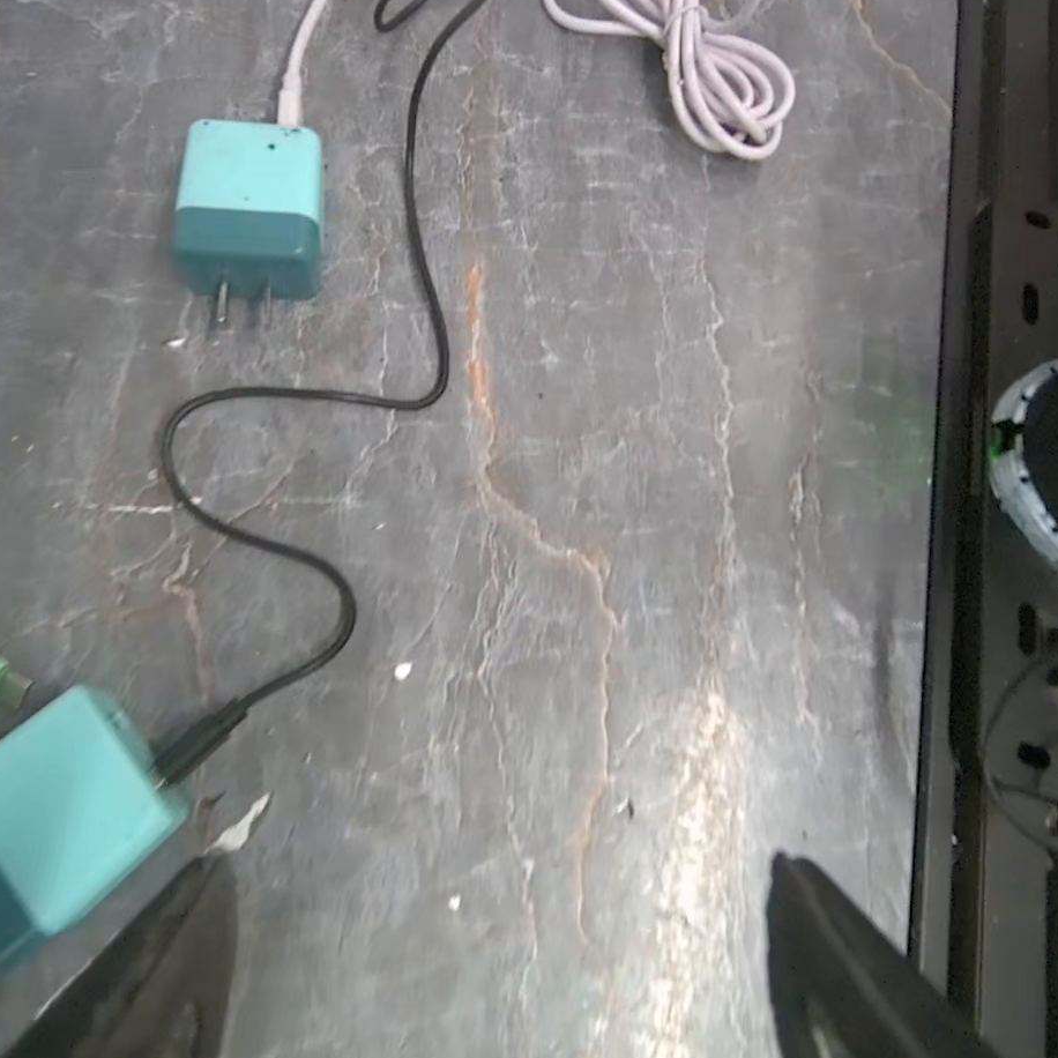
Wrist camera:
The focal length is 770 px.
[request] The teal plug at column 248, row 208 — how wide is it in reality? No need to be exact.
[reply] Looks like 4 cm.
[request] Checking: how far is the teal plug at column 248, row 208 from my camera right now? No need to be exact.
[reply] Somewhere near 23 cm.
